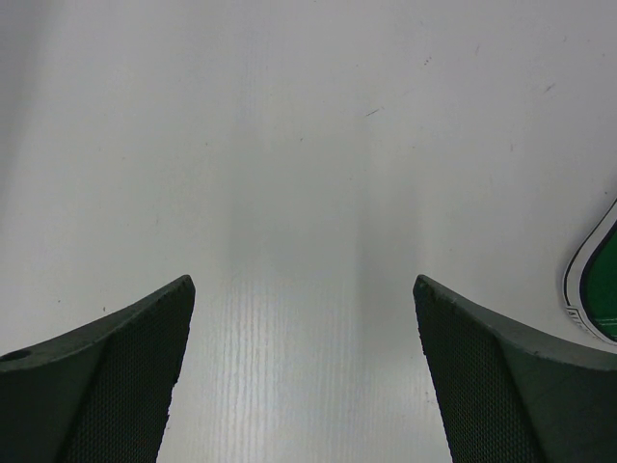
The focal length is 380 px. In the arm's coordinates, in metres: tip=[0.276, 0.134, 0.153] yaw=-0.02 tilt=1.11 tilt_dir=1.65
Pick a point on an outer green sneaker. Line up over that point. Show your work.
Outer green sneaker: pixel (590, 280)
Spot straight below the gripper: (340, 302)
Gap right in the picture ≈ 0.157 m
Gap up in the picture ≈ 0.009 m
Picture right, in the arm's axes = (cos(yaw), sin(yaw)) = (cos(-0.02), sin(-0.02)) = (1.000, -0.020)
Picture up, in the arm's axes = (-sin(yaw), cos(yaw)) = (0.020, 1.000)
Move = gap right * picture right + gap up * picture up = 0.157 * (1.000, -0.020) + 0.009 * (0.020, 1.000) = (0.157, 0.006) m
New position = tip + move = (0.276, 0.134) + (0.157, 0.006) = (0.433, 0.140) m
Length of the move = sqrt(0.157^2 + 0.006^2) = 0.157 m
Lined up before moving (within 0.02 m)? 0.157 >= 0.02, so no
